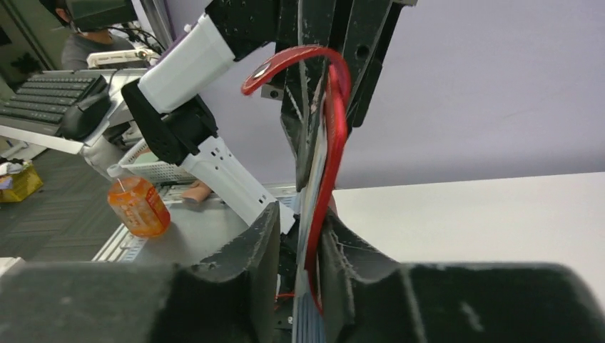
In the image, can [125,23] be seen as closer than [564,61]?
Yes

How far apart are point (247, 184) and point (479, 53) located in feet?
1.676

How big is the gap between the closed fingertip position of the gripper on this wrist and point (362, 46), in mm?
98

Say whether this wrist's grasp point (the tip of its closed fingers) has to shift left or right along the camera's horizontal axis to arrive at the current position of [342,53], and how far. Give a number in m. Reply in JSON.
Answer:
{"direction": "right", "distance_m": 0.025}

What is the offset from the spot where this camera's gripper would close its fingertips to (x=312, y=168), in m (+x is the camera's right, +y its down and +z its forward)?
(0.007, -0.019, 0.004)

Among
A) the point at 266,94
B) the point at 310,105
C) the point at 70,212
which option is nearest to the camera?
the point at 310,105

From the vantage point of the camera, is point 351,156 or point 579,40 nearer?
point 579,40

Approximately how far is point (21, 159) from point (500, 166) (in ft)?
12.319

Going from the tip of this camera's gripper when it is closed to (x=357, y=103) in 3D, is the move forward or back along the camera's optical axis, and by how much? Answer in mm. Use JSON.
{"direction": "forward", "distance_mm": 60}

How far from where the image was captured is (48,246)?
2146 mm

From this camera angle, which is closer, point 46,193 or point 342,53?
point 342,53

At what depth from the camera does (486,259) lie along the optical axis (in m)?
0.557

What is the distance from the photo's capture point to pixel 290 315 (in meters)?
0.534

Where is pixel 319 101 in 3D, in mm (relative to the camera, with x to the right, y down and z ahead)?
(10, -38, 165)

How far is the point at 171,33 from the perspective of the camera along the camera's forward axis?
64.6 cm

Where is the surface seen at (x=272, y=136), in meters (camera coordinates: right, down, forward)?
(-0.073, -0.092, 0.783)

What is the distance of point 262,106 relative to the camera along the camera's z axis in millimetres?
736

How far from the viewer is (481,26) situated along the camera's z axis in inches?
22.38

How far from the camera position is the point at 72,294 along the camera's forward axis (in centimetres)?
3.2

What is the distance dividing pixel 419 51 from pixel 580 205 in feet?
1.451

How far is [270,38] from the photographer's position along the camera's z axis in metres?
0.276

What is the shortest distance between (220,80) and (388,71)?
37.5 centimetres

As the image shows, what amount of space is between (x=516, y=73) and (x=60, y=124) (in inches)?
33.98

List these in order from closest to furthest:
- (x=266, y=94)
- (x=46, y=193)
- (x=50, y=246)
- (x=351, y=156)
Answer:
(x=266, y=94) → (x=351, y=156) → (x=50, y=246) → (x=46, y=193)

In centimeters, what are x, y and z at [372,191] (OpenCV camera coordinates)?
(17.7, 4.6, 76.7)

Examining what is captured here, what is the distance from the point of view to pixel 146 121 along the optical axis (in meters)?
0.421

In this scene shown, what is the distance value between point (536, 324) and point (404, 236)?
0.645m
